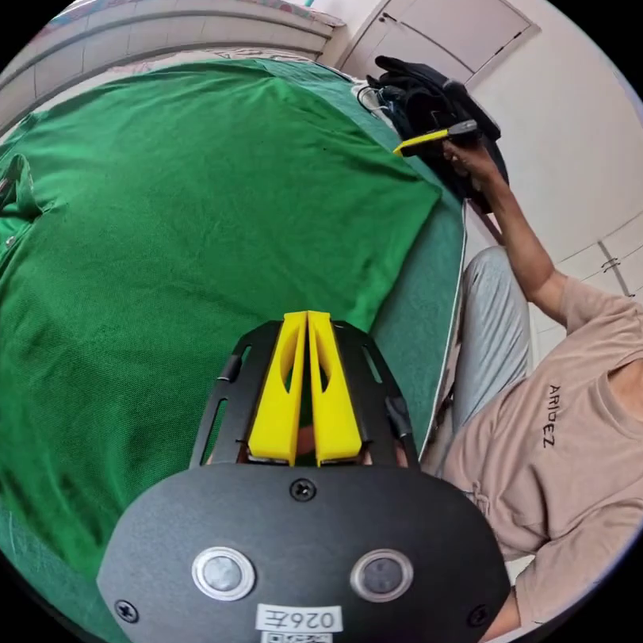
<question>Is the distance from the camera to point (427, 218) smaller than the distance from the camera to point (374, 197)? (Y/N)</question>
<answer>N</answer>
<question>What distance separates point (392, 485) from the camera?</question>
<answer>about 47 millimeters</answer>
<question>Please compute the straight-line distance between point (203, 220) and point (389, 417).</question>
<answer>about 204 millimeters</answer>
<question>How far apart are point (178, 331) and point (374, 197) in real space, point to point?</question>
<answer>about 309 millimeters</answer>
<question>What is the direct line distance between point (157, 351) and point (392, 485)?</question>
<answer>about 153 millimeters</answer>
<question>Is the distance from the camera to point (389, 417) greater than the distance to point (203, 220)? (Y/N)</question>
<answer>N</answer>
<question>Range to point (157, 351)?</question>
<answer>about 126 millimeters</answer>
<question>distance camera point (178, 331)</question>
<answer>about 138 millimeters</answer>
